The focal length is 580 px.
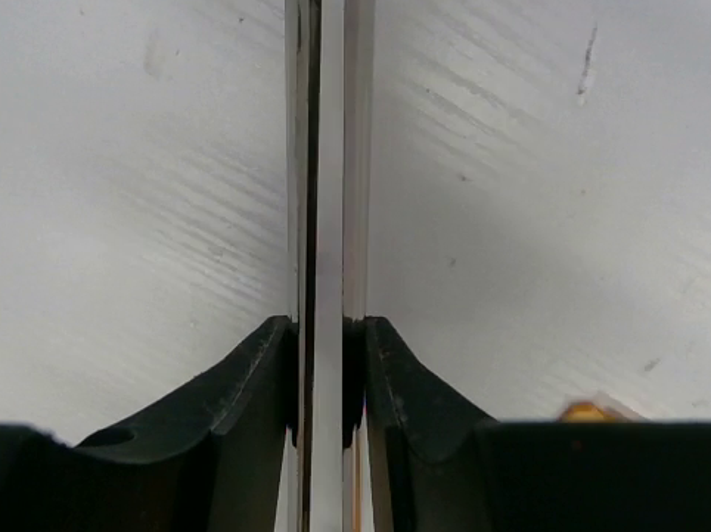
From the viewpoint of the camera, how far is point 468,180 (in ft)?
0.51

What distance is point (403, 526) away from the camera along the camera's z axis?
5.8 centimetres

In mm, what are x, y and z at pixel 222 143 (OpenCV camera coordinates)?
(-35, -32, 152)

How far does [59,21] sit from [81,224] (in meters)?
0.05

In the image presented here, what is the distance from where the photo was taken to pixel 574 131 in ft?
0.49

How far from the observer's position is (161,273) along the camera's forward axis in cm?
16.5

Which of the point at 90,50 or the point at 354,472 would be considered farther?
the point at 354,472

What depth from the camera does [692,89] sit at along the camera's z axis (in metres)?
0.15

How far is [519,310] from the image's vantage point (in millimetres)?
167

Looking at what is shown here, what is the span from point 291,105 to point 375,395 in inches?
3.25

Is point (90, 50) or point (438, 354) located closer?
point (90, 50)

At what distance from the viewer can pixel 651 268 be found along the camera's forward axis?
0.533 ft

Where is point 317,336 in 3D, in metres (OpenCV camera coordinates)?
(-0.011, 0.021, 0.168)

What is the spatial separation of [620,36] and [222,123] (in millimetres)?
103

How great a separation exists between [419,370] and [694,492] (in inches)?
2.88

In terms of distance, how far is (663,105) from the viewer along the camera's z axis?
0.15 meters

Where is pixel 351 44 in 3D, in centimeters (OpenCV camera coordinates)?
(-0.1, -5.5, 14.3)

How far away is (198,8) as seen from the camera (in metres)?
0.14

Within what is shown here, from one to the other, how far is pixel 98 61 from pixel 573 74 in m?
0.12

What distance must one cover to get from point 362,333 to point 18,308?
105 mm
